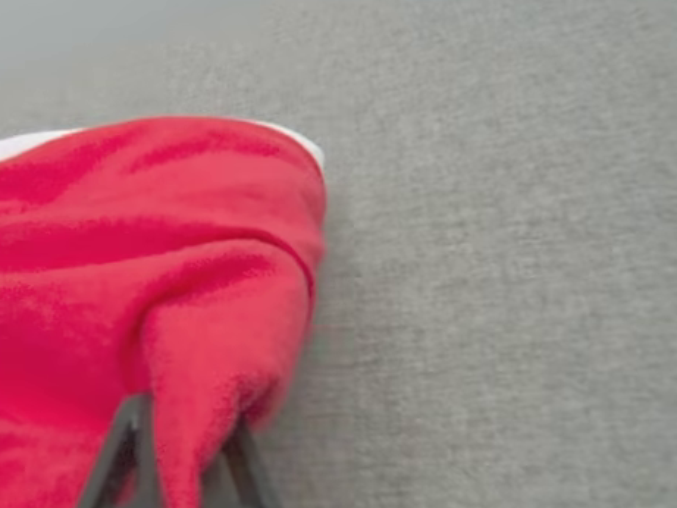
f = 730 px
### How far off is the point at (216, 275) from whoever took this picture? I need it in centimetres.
11.5 centimetres

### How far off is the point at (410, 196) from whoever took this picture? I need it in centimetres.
19.3 centimetres

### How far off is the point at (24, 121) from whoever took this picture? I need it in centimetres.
28.4 centimetres

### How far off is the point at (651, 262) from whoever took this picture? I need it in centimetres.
16.5 centimetres

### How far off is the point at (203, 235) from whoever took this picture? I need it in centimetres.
12.5 centimetres

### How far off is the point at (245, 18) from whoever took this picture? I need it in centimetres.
30.8 centimetres

